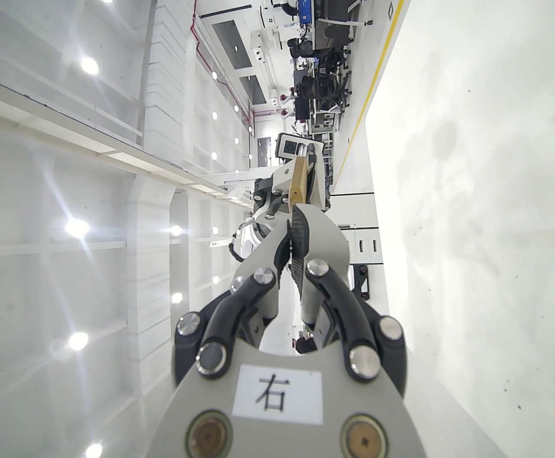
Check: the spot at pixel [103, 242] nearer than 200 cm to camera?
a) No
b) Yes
a) No
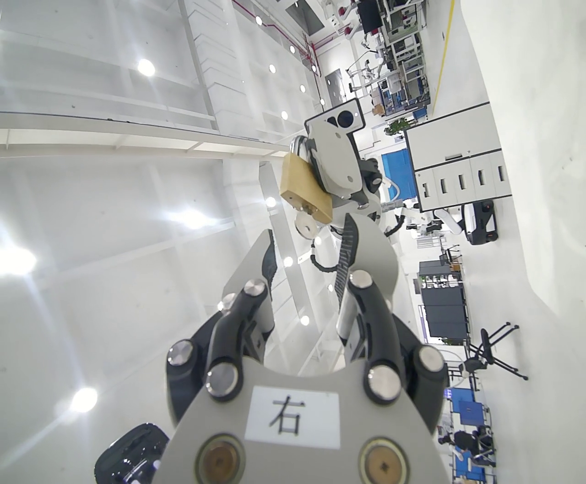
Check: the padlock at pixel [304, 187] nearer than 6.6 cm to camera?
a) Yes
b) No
b) No
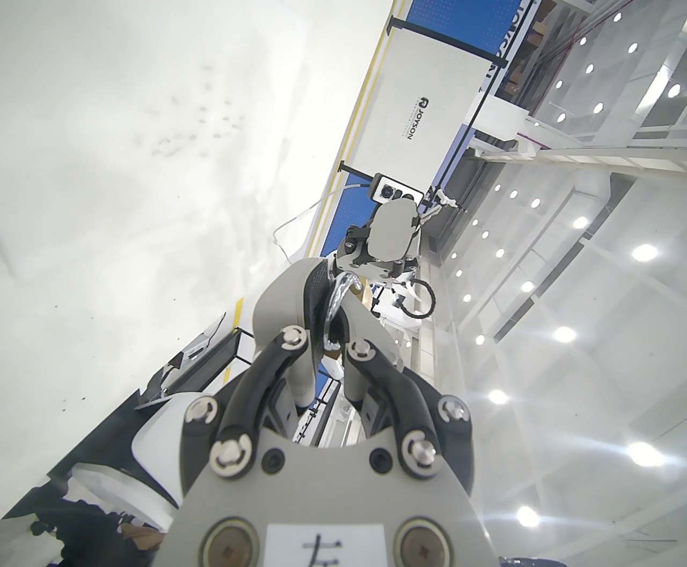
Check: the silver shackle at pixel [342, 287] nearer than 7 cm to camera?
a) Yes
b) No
b) No
